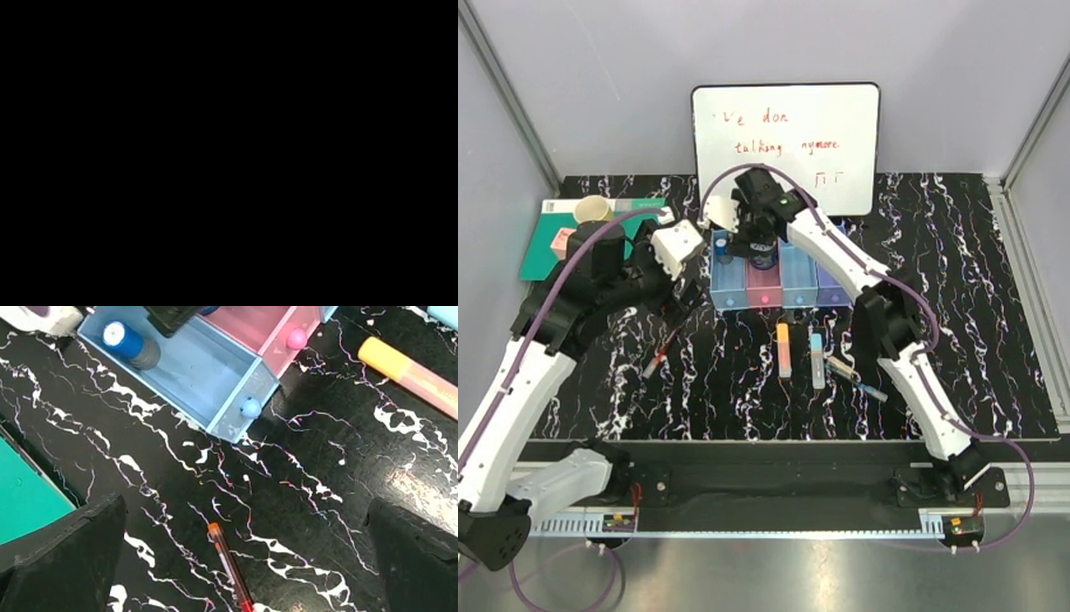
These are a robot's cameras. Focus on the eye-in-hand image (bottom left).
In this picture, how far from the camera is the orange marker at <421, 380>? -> 39.8cm
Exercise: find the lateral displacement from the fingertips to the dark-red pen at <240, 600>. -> Left by 0.9cm
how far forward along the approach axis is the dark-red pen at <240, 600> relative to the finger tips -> 7.9cm
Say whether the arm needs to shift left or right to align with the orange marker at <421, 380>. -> Right
